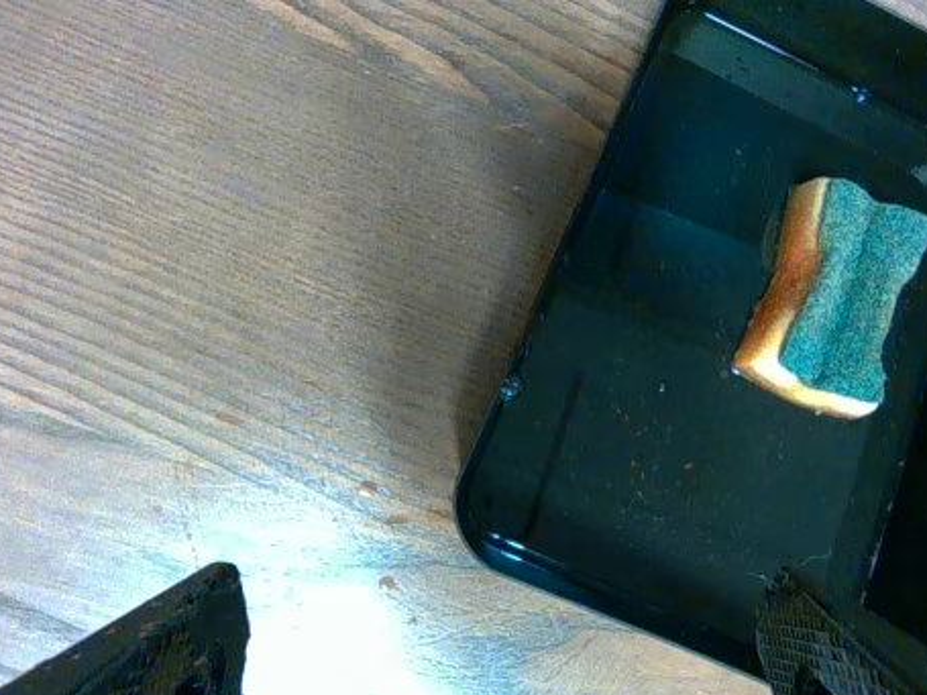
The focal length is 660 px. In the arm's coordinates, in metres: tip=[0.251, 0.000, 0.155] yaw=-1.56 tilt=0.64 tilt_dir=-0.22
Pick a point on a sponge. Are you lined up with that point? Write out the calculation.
Sponge: at (844, 296)
Going straight down, the gripper lands at: (429, 522)
Gap right in the picture ~ 0.161 m
Gap up in the picture ~ 0.089 m
Picture right, in the arm's axes = (cos(yaw), sin(yaw)) = (cos(-1.56), sin(-1.56)) = (0.011, -1.000)
Picture up, in the arm's axes = (-sin(yaw), cos(yaw)) = (1.000, 0.011)
Move = gap right * picture right + gap up * picture up = 0.161 * (0.011, -1.000) + 0.089 * (1.000, 0.011) = (0.091, -0.160) m
New position = tip + move = (0.251, 0.000) + (0.091, -0.160) = (0.342, -0.160) m
Length of the move = sqrt(0.091**2 + (-0.160)**2) = 0.184 m
Lined up (within 0.02 m)? 0.184 >= 0.02, so no
